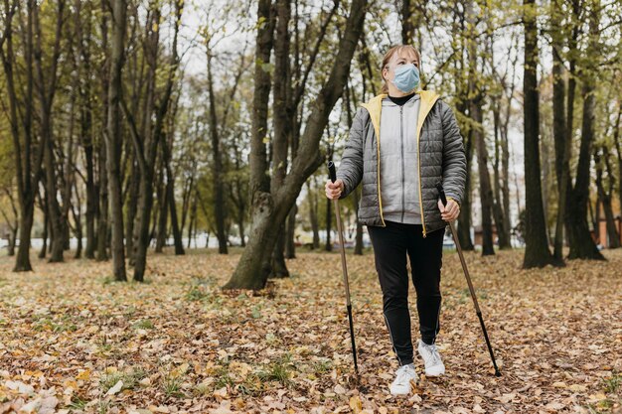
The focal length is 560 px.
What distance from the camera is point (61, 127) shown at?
23766 millimetres

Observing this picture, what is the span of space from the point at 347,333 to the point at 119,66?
7670 mm

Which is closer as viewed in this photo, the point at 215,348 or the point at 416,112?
the point at 416,112

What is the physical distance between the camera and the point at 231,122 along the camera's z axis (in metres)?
32.7

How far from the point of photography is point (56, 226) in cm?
2025

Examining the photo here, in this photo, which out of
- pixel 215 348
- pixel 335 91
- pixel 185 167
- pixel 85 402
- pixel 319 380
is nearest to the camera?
pixel 85 402

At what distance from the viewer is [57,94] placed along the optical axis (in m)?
22.4

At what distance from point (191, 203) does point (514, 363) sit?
42383mm

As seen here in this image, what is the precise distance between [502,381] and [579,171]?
1279cm

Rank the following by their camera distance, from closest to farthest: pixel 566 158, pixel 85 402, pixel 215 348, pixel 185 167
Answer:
pixel 85 402 → pixel 215 348 → pixel 566 158 → pixel 185 167

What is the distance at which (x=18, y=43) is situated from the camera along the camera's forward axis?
19188 mm

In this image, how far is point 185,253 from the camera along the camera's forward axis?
2716 centimetres

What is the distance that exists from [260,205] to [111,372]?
16.7ft

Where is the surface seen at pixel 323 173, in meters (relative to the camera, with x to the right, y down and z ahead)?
(0.63, -1.73, 28.77)

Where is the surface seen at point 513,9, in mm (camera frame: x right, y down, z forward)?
(4072, -3982, 11344)

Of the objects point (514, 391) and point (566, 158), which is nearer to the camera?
point (514, 391)

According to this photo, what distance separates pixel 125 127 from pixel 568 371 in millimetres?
19484

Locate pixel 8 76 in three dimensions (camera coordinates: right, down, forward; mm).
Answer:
(-8116, -3492, 15109)

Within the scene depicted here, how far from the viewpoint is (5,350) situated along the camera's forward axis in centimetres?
482

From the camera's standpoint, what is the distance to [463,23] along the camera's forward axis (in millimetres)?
16031

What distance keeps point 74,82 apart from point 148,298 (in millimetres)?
14967

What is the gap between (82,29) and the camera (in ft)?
64.8
